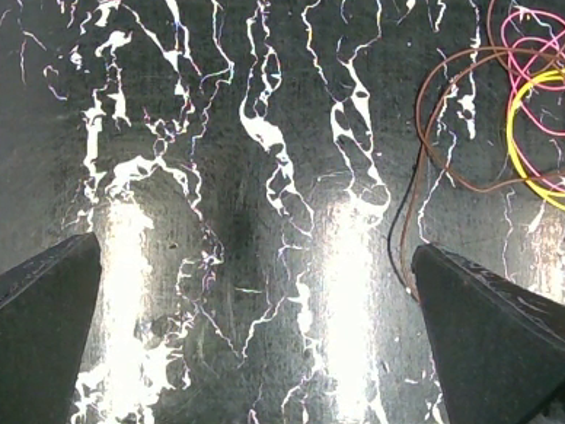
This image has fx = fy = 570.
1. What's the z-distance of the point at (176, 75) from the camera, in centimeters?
33.4
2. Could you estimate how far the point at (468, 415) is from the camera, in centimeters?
11.5
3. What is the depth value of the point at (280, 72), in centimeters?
33.9
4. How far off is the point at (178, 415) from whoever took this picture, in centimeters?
33.6
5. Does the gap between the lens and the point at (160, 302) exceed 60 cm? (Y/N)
N.
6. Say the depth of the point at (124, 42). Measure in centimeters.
33.1
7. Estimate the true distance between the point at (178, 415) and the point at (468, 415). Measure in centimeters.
25.5
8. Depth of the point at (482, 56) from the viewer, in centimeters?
34.9
